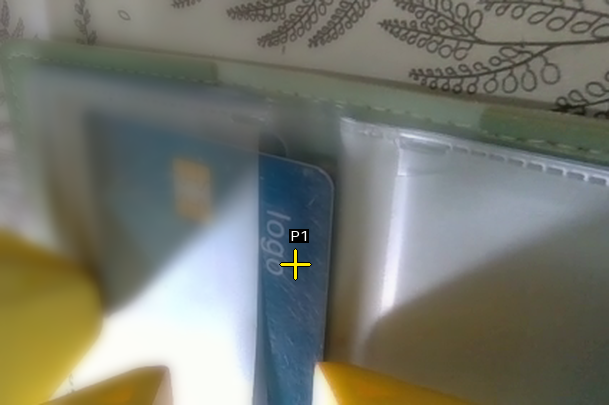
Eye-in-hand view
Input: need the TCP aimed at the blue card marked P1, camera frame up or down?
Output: Up
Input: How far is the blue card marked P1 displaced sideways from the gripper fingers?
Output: 0.9 centimetres to the right
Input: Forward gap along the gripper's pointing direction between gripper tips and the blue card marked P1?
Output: 1.1 centimetres
